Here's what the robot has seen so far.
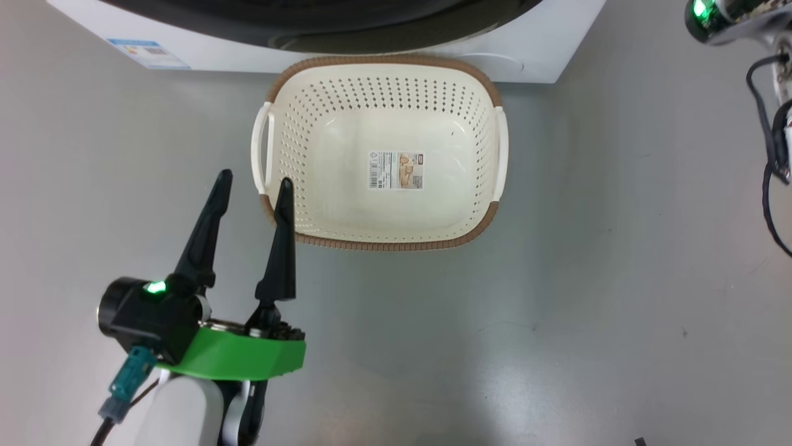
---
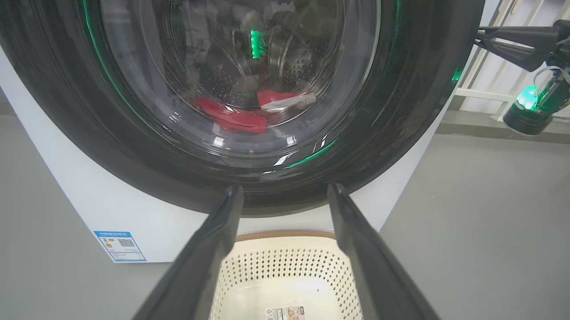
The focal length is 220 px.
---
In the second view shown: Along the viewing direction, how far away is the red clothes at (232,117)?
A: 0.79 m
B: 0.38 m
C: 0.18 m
B
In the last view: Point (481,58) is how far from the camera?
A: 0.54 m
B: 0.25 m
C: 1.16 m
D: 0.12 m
C
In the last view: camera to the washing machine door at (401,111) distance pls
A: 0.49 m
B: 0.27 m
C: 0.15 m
B
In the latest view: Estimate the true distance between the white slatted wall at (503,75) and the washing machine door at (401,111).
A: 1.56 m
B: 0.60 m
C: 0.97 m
A
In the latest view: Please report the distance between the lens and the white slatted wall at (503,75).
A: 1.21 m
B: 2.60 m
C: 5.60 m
A
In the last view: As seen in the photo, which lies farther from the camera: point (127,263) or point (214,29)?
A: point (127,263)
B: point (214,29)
A
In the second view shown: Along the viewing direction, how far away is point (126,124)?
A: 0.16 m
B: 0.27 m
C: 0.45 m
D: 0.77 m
B
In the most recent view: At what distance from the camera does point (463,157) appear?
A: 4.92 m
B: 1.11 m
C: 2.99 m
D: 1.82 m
B
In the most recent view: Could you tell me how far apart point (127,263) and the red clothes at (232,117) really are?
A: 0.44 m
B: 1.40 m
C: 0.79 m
A
